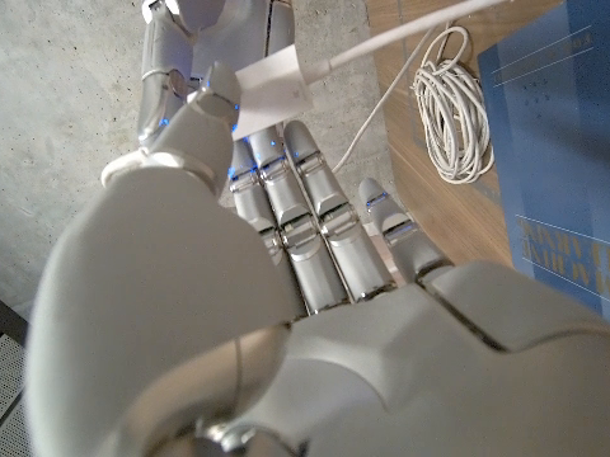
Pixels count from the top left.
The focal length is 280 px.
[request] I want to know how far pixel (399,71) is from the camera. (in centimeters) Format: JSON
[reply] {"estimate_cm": 61.0}
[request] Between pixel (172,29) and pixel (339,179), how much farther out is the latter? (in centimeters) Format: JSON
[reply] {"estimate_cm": 77.9}
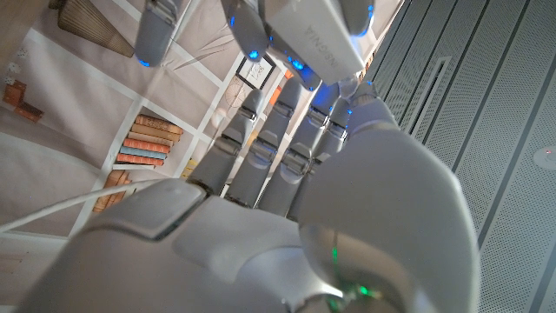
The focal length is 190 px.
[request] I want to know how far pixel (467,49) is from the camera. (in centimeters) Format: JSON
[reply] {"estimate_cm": 129.7}
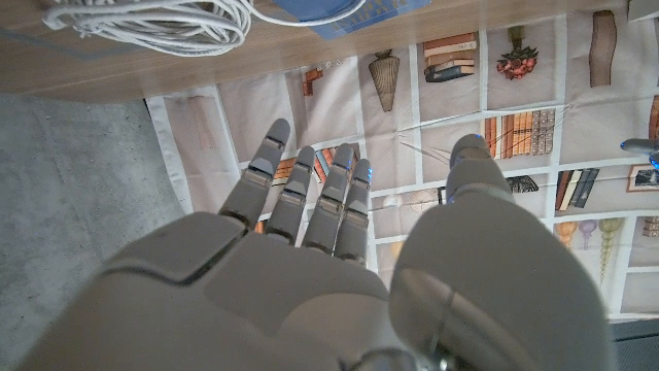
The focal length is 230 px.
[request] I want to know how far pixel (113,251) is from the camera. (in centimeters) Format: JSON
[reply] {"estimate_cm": 55.8}
